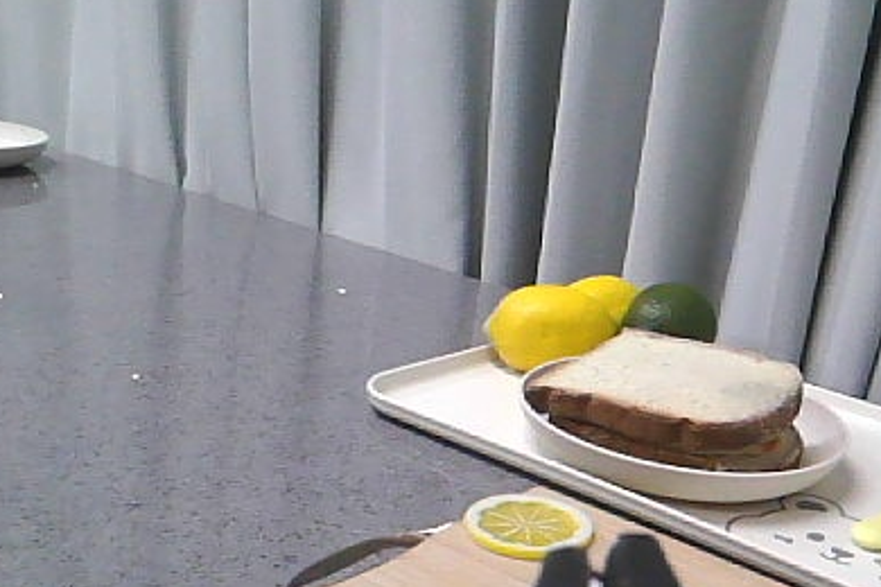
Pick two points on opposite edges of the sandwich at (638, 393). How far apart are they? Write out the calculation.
Real size ≈ 14.8 cm
Edge pixels: (536, 374), (791, 423)
Size in the image = √((791 − 536)² + (423 − 374)²) = 260 px
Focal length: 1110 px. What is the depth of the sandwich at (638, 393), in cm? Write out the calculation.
Depth = focal length × real size / size in the image = 1110 × 14.8 / 260 = 63.2 cm
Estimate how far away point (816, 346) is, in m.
0.852
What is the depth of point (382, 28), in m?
1.049
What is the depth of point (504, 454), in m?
0.611
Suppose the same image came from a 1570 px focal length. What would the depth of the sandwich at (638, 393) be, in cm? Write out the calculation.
Depth = focal length × real size / size in the image = 1570 × 14.8 / 260 = 89.4 cm
